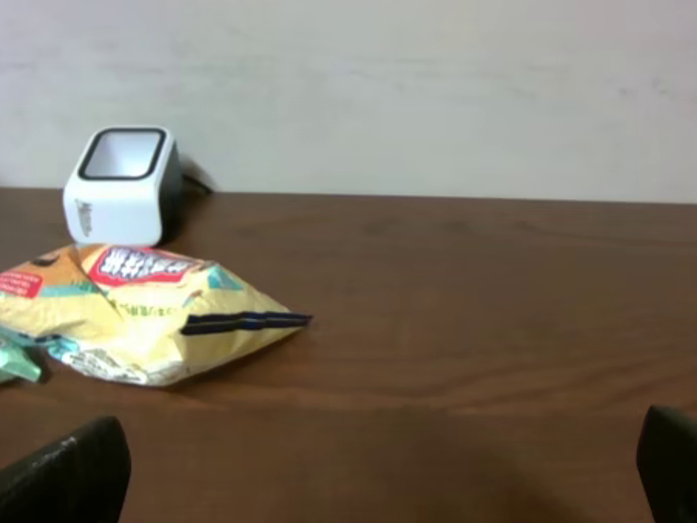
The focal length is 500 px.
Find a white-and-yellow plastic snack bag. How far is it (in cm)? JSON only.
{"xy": [139, 314], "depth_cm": 32.7}
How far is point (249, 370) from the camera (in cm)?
35.1
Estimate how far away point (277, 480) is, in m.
0.277
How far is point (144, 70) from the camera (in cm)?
54.3
